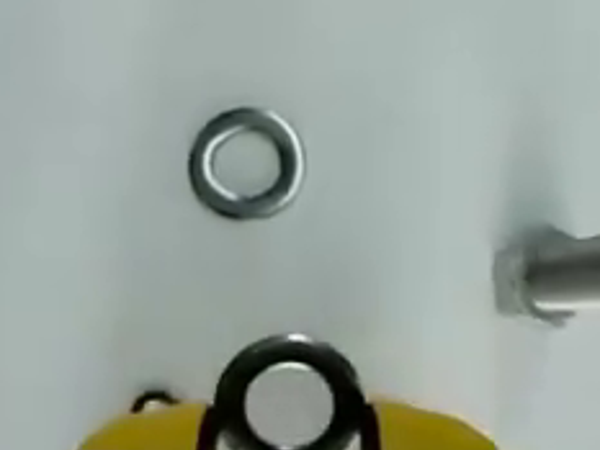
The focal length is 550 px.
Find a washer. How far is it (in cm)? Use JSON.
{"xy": [243, 119], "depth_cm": 17.0}
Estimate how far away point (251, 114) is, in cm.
17.0
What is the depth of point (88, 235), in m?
0.166
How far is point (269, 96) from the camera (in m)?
0.171
